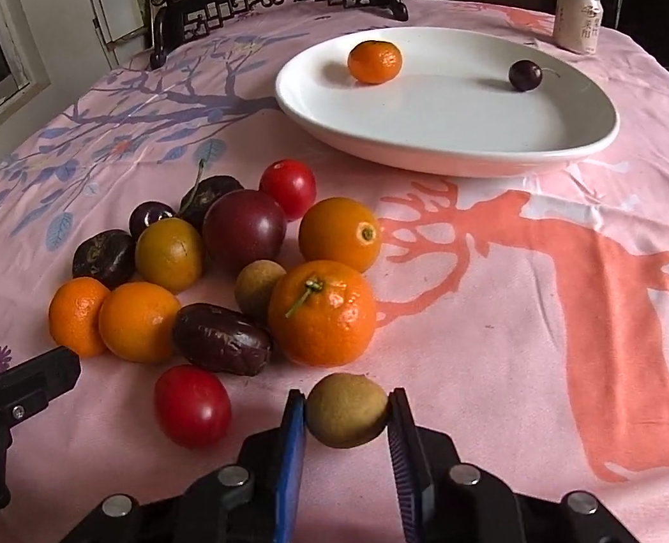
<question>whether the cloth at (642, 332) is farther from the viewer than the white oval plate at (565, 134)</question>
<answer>nope</answer>
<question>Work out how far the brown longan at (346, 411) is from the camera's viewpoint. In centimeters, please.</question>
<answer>~11 centimetres</answer>
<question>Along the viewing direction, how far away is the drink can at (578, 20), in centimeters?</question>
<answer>~36 centimetres</answer>
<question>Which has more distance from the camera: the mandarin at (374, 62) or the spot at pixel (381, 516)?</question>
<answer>the mandarin at (374, 62)</answer>
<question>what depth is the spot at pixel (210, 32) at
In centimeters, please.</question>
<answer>~55 centimetres</answer>
